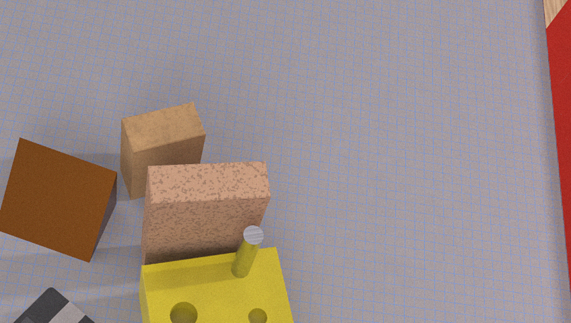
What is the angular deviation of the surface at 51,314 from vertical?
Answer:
Approx. 90°
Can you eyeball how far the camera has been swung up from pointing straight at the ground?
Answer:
Approx. 30°
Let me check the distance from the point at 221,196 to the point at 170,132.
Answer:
Approx. 97 mm
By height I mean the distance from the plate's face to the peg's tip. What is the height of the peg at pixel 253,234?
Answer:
Approx. 63 mm
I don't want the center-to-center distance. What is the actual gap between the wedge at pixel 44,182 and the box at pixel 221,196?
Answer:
Approx. 31 mm
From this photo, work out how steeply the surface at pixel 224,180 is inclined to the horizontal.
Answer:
Approx. 0°
